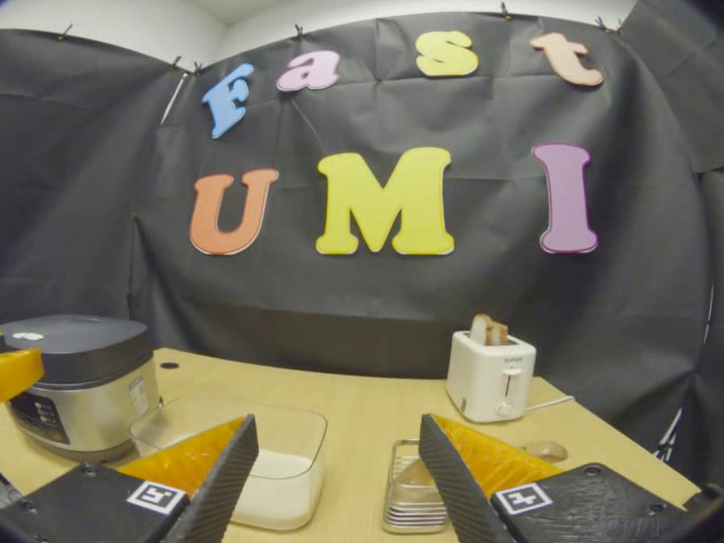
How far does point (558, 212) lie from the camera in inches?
26.77

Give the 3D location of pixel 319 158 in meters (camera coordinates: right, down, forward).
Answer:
(-0.120, -0.374, 0.890)

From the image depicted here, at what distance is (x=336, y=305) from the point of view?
0.83 metres

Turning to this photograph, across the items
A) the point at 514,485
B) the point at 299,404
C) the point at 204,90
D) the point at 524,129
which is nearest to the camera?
the point at 514,485

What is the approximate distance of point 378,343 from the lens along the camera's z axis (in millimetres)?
799

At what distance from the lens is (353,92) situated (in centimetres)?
88.9

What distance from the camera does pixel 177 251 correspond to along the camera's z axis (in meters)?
0.96

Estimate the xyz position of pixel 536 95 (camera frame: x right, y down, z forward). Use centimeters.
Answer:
(51.6, -57.8, 70.1)

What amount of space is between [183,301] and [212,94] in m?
1.00

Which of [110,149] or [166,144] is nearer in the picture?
[110,149]

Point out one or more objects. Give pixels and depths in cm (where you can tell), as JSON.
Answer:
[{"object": "wire chopstick holder", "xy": [413, 491]}, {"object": "white toaster", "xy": [491, 375], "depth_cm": 50.3}, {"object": "rice cooker", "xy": [81, 377], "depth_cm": 22.7}]

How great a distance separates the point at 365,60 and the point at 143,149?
1016mm

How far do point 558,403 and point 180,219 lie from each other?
127.7 cm

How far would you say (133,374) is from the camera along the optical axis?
0.31m

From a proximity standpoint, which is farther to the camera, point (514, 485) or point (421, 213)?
point (421, 213)

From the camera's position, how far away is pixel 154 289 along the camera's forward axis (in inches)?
38.67

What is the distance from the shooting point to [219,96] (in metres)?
1.08

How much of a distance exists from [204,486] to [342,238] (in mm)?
791
